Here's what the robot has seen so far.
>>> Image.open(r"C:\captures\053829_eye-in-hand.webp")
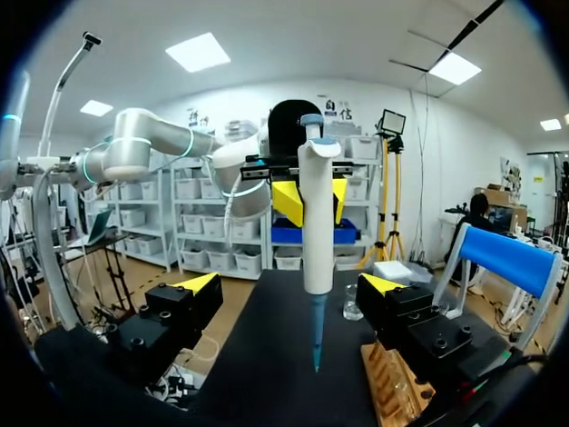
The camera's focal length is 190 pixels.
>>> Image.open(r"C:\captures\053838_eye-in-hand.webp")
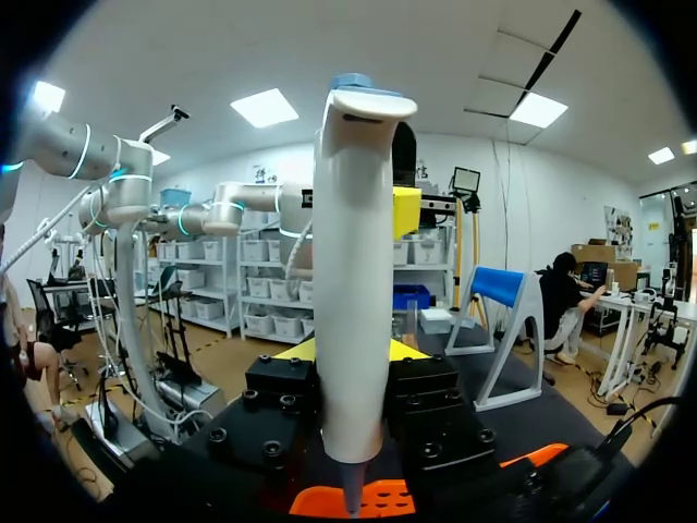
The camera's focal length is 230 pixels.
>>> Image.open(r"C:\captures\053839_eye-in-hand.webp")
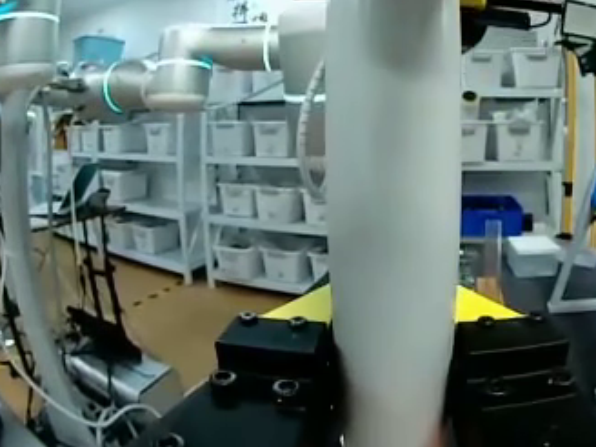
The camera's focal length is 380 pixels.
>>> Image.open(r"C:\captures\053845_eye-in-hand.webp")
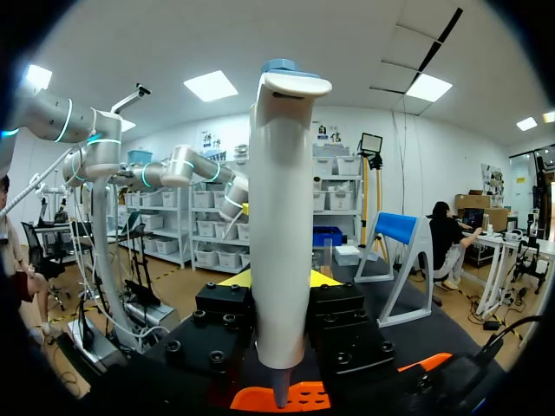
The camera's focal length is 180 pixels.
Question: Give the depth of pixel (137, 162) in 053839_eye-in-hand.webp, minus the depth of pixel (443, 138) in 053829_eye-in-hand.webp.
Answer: 1.63m

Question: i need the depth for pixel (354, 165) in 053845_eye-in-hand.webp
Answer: 2.06m

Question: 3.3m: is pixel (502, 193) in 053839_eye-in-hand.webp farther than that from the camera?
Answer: no

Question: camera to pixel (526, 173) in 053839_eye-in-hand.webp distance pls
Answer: 2.28m

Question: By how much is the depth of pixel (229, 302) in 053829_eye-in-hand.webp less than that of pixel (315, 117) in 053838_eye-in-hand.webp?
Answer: 0.63m

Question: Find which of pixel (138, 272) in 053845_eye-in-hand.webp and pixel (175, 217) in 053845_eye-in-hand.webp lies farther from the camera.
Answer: pixel (175, 217) in 053845_eye-in-hand.webp

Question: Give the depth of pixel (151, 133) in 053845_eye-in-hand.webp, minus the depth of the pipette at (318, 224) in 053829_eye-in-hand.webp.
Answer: 3.16m

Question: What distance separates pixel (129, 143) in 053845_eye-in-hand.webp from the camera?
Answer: 3.47m

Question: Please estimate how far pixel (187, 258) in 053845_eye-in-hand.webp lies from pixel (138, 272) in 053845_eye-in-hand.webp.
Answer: 1.24m

